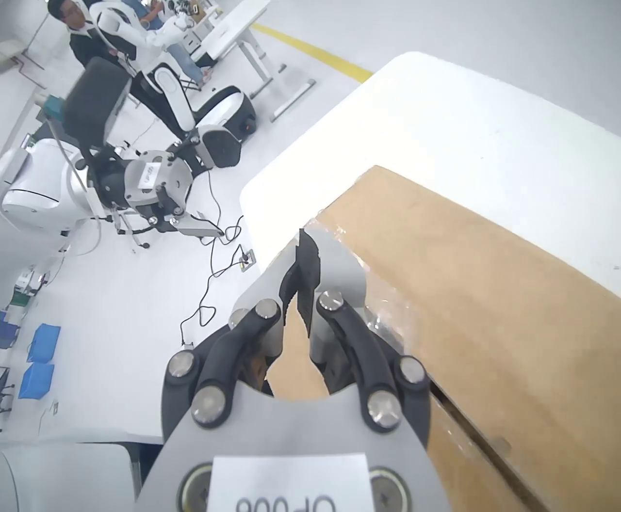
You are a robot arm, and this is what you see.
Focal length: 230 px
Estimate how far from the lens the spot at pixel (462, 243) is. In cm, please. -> ~18.0 cm
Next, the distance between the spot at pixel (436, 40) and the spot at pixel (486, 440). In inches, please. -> ~80.4 in
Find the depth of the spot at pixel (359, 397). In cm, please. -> ~5.9 cm
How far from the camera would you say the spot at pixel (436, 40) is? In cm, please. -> ~138.2 cm
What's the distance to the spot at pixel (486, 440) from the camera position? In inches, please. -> ~5.0 in
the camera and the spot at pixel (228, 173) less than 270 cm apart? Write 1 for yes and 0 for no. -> 1
